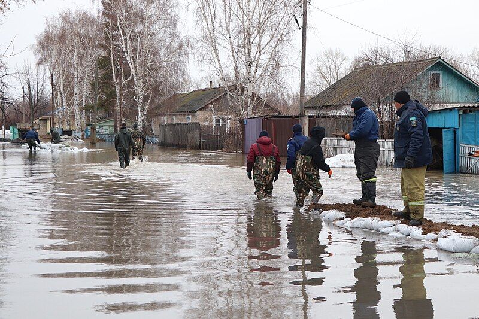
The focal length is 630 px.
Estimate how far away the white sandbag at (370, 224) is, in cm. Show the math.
Edge pixels: (361, 227), (380, 219)
Real size: about 29.8 cm
Size in the image = sqrt((380 - 361)^2 + (227 - 219)^2) = 21 px
Distance from the camera = focal length * real size / size in the image = 630 * 29.8 / 21 = 894.0 cm
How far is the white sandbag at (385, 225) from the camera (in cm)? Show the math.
Edge pixels: (372, 228), (395, 222)
Real size: about 33.2 cm
Size in the image = sqrt((395 - 372)^2 + (228 - 222)^2) = 24 px
Distance from the camera = focal length * real size / size in the image = 630 * 33.2 / 24 = 871.5 cm
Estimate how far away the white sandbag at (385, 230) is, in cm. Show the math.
Edge pixels: (377, 229), (396, 226)
Real size: about 26.5 cm
Size in the image = sqrt((396 - 377)^2 + (229 - 226)^2) = 19 px
Distance from the camera = focal length * real size / size in the image = 630 * 26.5 / 19 = 878.7 cm
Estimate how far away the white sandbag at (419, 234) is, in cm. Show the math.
Edge pixels: (409, 234), (438, 236)
Real size: about 37.1 cm
Size in the image = sqrt((438 - 409)^2 + (236 - 234)^2) = 29 px
Distance from the camera = focal length * real size / size in the image = 630 * 37.1 / 29 = 806.0 cm
